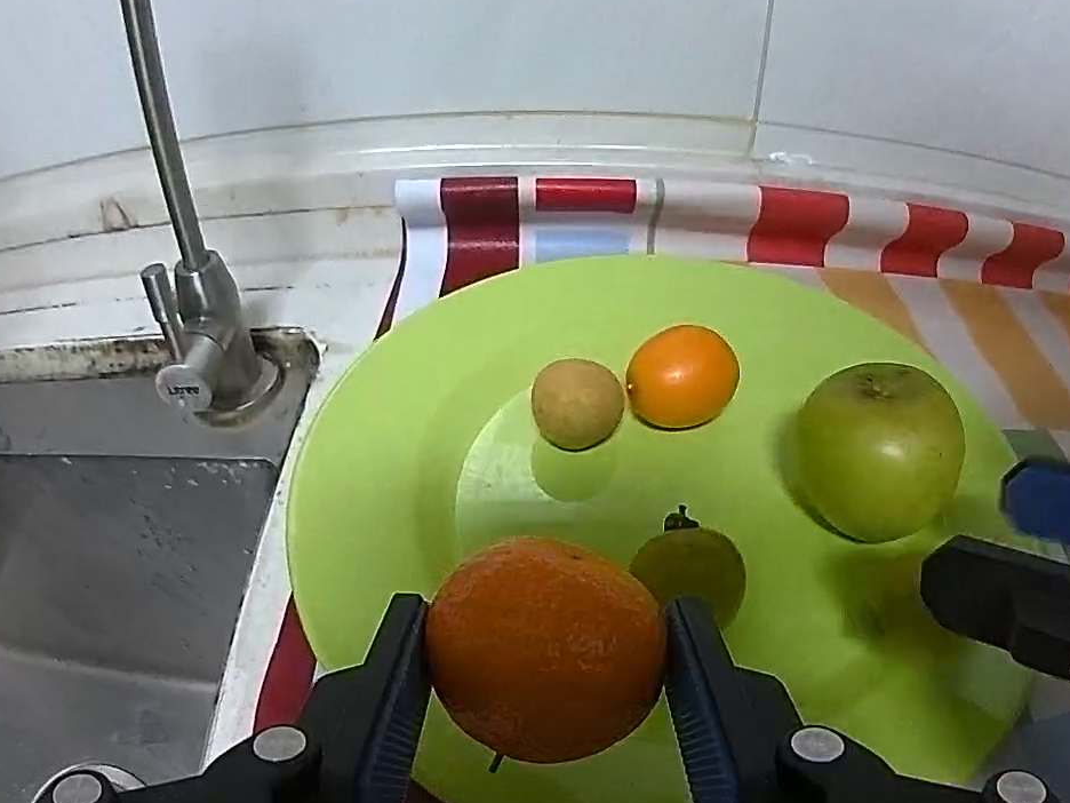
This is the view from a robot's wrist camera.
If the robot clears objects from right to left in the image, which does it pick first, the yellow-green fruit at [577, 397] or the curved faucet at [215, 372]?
The yellow-green fruit.
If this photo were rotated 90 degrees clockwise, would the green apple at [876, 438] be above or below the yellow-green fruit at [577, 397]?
Below.
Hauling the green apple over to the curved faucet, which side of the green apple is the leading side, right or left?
Left.
